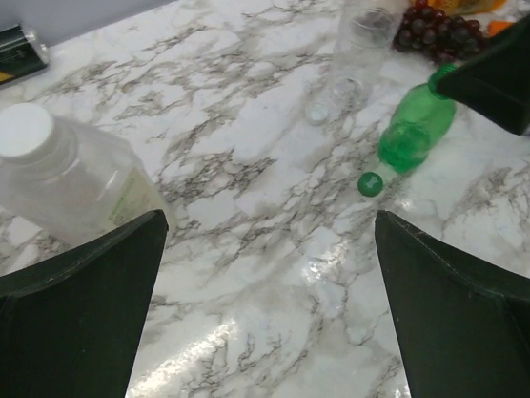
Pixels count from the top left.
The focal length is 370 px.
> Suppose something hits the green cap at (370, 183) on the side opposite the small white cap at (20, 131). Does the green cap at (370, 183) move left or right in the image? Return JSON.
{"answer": "left"}
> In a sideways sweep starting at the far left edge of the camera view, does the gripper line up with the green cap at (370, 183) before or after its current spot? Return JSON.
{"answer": "after"}
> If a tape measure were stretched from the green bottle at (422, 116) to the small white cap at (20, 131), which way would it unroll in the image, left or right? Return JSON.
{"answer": "left"}
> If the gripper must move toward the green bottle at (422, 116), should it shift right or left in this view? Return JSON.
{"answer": "right"}
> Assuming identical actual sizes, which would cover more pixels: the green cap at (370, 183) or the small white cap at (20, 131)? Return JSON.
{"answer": "the small white cap"}
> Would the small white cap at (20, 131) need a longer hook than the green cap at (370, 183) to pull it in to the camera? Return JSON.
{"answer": "no"}
